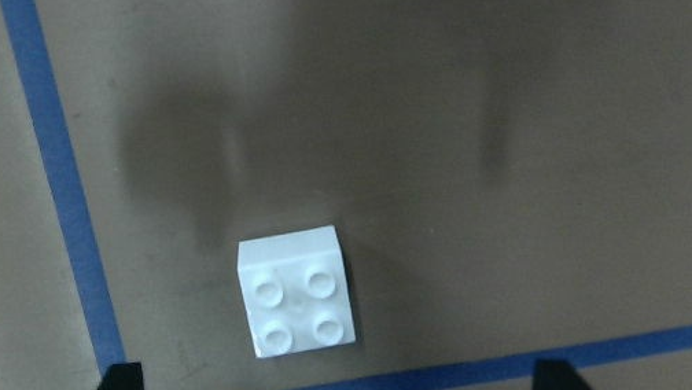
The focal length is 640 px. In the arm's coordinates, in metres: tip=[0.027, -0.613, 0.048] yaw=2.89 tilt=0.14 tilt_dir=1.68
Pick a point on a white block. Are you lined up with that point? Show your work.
White block: pixel (293, 275)
Going straight down, the gripper lands at: (327, 301)
Error right in the image ≈ -0.010 m
Error up in the image ≈ 0.008 m
Image right, in the arm's axes = (cos(yaw), sin(yaw)) = (cos(2.89), sin(2.89)) = (-0.969, 0.249)
Image up, in the arm's axes = (-sin(yaw), cos(yaw)) = (-0.249, -0.969)
Move = error right × image right + error up × image up = -0.010 × (-0.969, 0.249) + 0.008 × (-0.249, -0.969) = (0.008, -0.010) m
Target = tip + move = (0.027, -0.613) + (0.008, -0.010) = (0.035, -0.623) m
Length of the move = √(0.008² + (-0.010)²) = 0.013 m
Lined up (within 0.02 m)? 0.013 < 0.02, so yes
